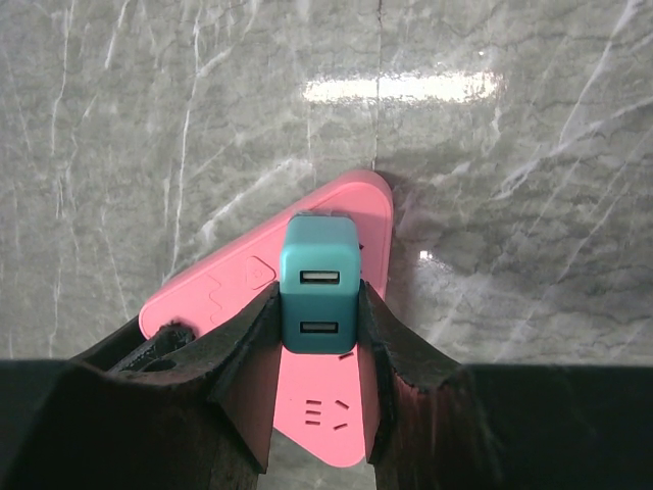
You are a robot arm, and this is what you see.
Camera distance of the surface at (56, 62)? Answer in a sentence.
From the viewpoint of this photo, the surface at (56, 62) is 0.287 m away.

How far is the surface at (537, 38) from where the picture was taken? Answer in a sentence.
The distance from the camera to the surface at (537, 38) is 0.148 m.

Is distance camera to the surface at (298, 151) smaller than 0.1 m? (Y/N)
N

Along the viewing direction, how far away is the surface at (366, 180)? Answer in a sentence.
From the viewpoint of this photo, the surface at (366, 180) is 0.162 m away.

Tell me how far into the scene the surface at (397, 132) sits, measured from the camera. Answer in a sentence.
The surface at (397, 132) sits 0.182 m from the camera.

